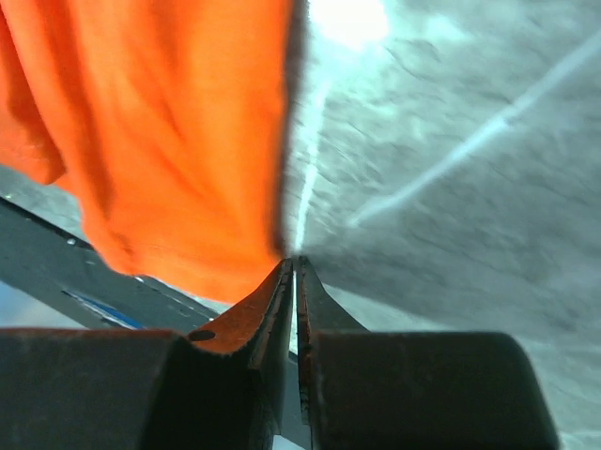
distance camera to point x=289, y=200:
13.1 centimeters
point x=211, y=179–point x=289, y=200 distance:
2.9 centimeters
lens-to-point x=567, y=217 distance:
9.5 centimeters
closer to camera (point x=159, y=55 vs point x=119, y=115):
point x=159, y=55
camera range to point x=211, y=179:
13.2 centimeters
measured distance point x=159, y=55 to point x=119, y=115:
3.3 centimeters
